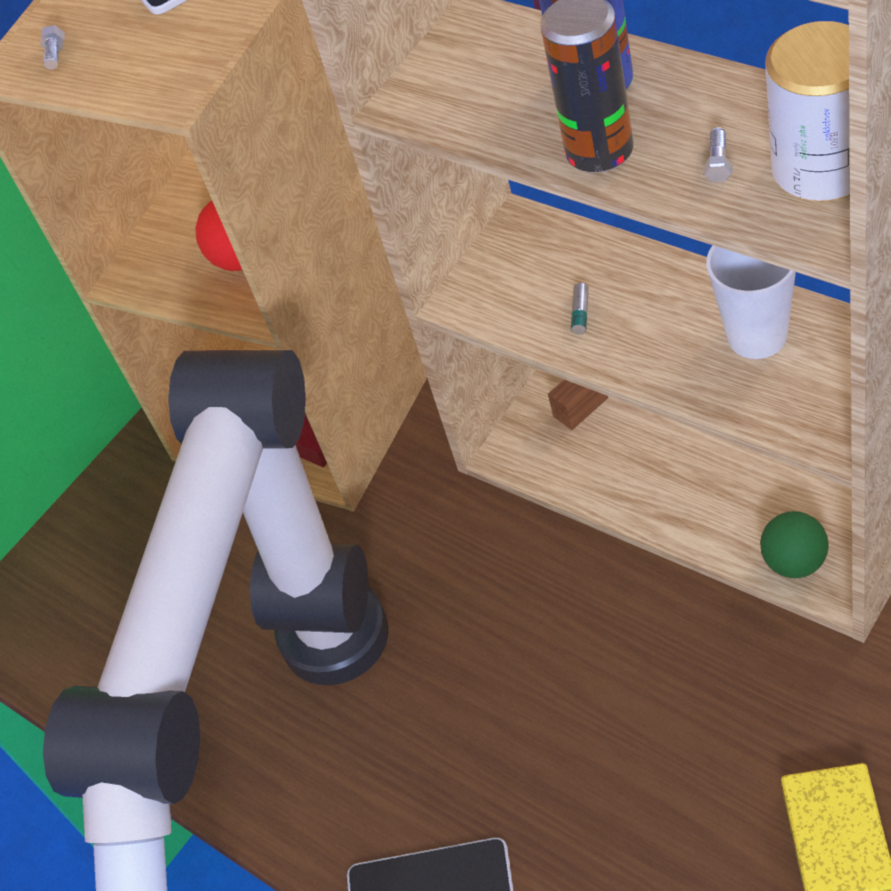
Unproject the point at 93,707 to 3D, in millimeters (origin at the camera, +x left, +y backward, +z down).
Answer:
(265, -1245, 197)

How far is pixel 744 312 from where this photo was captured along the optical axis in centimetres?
138.4

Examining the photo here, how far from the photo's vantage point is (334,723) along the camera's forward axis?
1.610 m

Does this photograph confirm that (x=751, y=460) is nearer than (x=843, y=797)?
No

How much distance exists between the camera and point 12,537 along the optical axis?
1.813 m

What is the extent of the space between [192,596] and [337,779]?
0.353 meters

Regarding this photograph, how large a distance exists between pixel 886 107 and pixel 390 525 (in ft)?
2.685

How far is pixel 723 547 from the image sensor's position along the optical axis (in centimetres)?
162.7

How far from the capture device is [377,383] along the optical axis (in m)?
1.735

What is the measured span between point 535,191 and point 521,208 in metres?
1.393

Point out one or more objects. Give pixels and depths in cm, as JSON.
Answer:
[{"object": "bolt", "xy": [717, 158], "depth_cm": 122.3}, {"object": "cup", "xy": [751, 311], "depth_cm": 138.0}]

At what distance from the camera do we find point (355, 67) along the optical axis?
4.380 ft

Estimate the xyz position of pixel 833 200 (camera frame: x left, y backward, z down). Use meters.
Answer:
(-0.281, -1.201, -0.178)

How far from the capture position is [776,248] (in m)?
1.185

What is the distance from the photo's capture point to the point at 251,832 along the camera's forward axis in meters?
1.559

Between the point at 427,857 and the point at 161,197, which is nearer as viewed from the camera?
the point at 427,857

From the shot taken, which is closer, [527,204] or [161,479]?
[527,204]

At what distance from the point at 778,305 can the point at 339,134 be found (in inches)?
17.47
